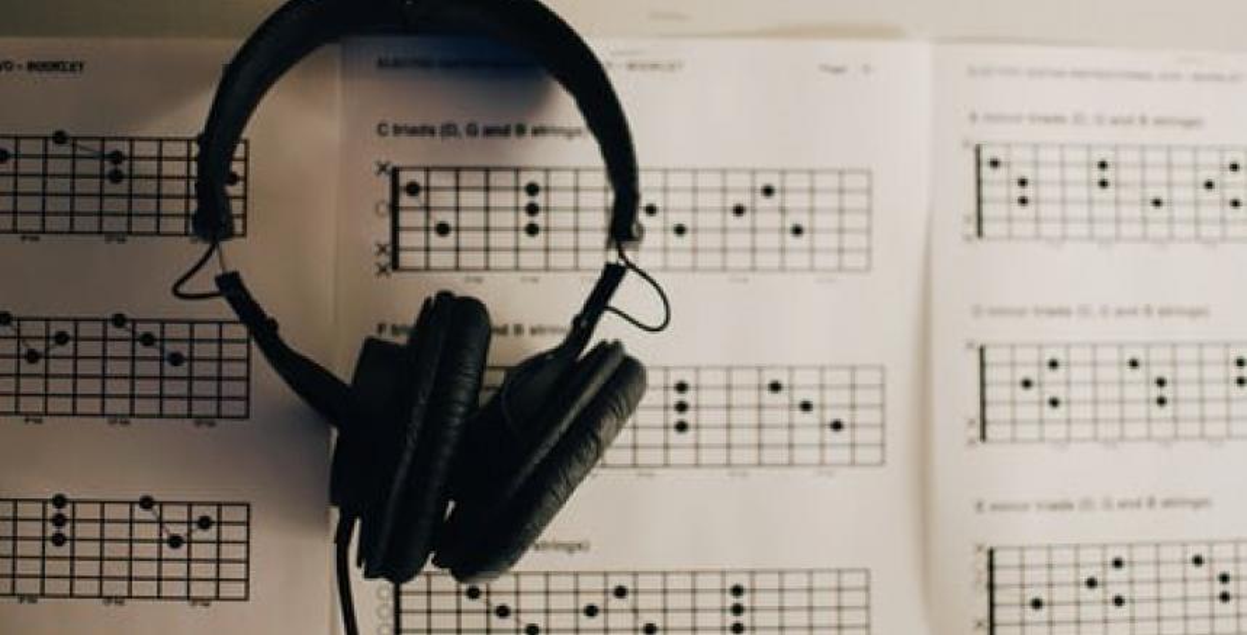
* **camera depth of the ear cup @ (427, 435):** 574 millimeters
